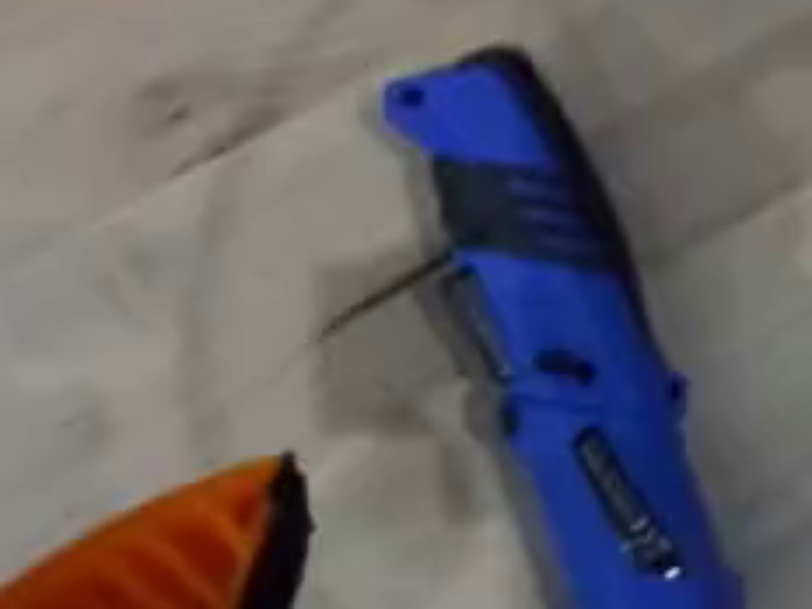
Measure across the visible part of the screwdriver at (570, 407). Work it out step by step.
Actual size ≈ 5.1 cm
Edges: (503, 434), (669, 368)
Size in pixels = √((669 − 503)² + (434 − 368)²) = 179 px
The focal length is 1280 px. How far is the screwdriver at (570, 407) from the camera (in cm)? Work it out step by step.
Depth = focal length × actual size / size in pixels = 1280 × 5.1 / 179 = 36.5 cm
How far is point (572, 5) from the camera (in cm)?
38.1
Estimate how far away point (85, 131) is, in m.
0.369
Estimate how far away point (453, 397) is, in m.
0.393
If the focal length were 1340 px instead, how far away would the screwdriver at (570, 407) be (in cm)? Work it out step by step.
Depth = focal length × actual size / size in pixels = 1340 × 5.1 / 179 = 38.2 cm
